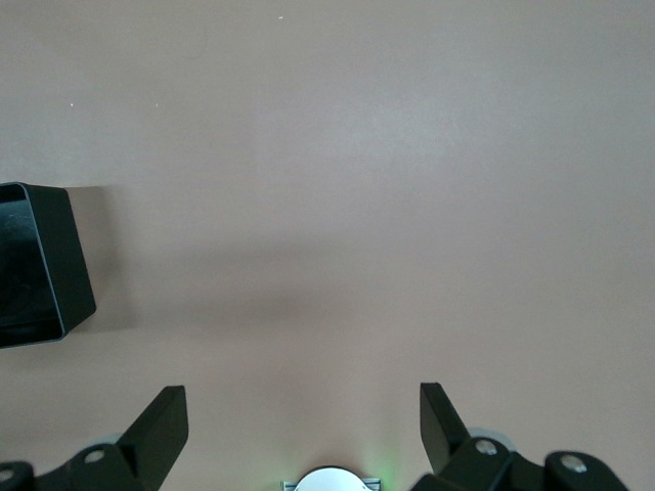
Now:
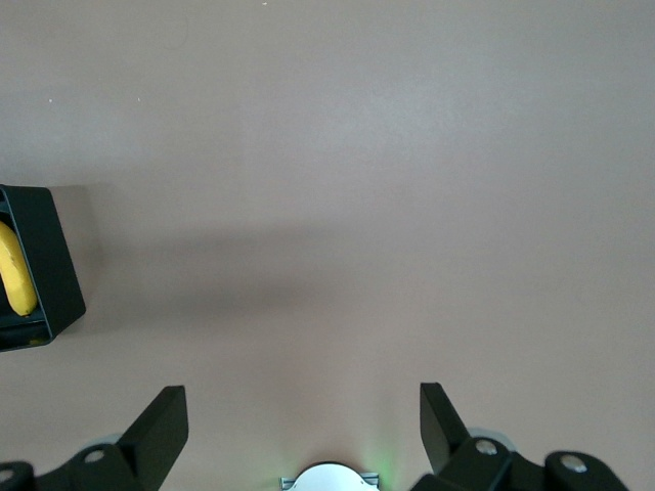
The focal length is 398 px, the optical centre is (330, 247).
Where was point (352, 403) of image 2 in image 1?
[355, 407]
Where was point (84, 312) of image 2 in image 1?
[94, 311]
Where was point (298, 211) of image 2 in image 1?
[307, 215]
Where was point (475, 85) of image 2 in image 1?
[480, 98]
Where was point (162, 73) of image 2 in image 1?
[180, 80]
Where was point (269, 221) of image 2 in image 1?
[279, 225]
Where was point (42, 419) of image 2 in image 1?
[47, 418]
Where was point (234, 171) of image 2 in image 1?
[246, 176]
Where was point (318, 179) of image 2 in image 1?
[327, 185]
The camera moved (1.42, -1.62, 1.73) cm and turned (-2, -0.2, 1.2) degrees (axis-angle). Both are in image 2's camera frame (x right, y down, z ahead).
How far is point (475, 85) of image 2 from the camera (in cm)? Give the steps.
In image 1: (480, 98)
Lens distortion: small
Without the rotation = (480, 98) rotated by (2, 0.2, -1.2) degrees = (480, 79)
Disparity in y = 79 − 85 = -6 px, too small to triangulate
Estimated depth ≈ 60.0 cm
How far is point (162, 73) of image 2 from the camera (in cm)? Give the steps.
In image 1: (180, 80)
Lens distortion: small
Without the rotation = (180, 80) rotated by (2, 0.2, -1.2) degrees = (176, 67)
Disparity in x = 176 − 162 = 14 px
Pixels from centre = 176 − 330 = -154 px
Depth = (focal length × move right − pixels from centre × move ahead) / disparity = (398 × 1.42 − (-154) × 1.73) / 14 = (565.16 − (-266.42)) / 14 = 831.58 / 14 = 59.4 cm
